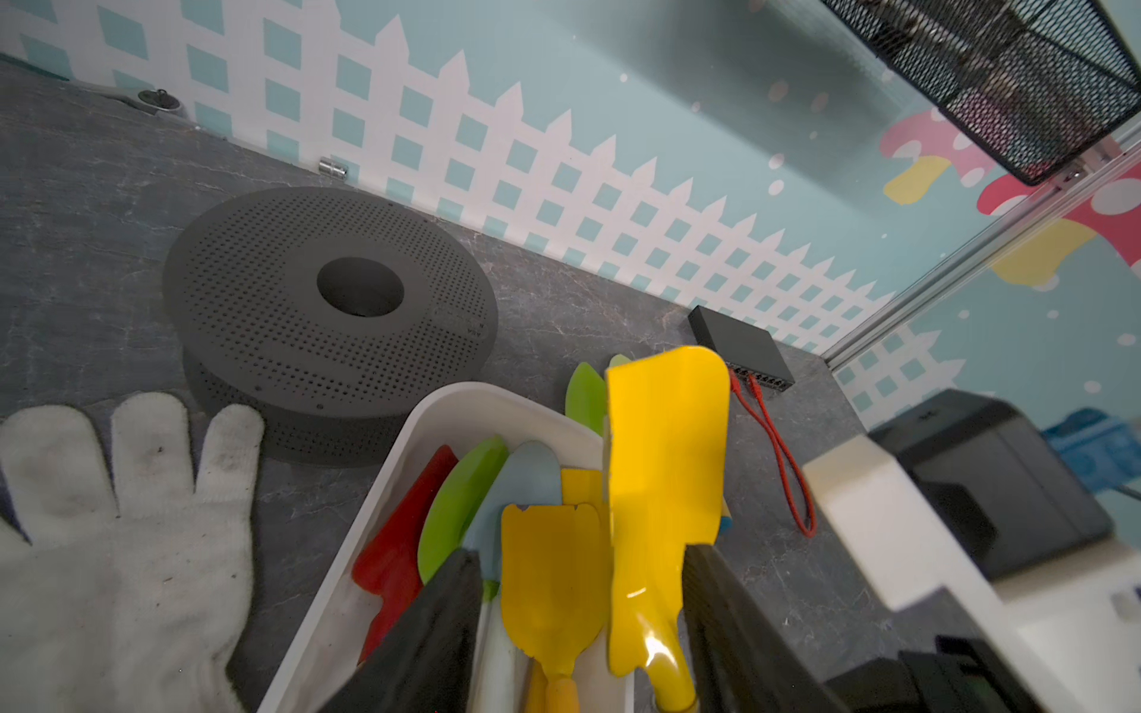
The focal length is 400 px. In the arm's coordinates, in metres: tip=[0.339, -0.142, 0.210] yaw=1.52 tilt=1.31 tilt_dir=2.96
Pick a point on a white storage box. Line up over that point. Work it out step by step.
White storage box: at (445, 401)
Spot straight below the gripper: (416, 693)
Error right in the image ≈ -0.032 m (measured parallel to the ground, though from here the point appears right of the landing spot)
Error up in the image ≈ 0.128 m
Image right, in the arm's axes = (cos(yaw), sin(yaw)) = (cos(1.52), sin(1.52)) = (0.051, 0.999)
Image up, in the arm's axes = (-sin(yaw), cos(yaw)) = (-0.999, 0.051)
Move = error right × image right + error up × image up = -0.032 × (0.051, 0.999) + 0.128 × (-0.999, 0.051) = (-0.130, -0.025) m
Target = tip + move = (0.339, -0.142) + (-0.130, -0.025) = (0.209, -0.167) m
Distance to move = √((-0.130)² + (-0.025)²) = 0.132 m
Lined up already (within 0.02 m)? 0.132 ≥ 0.02, so no
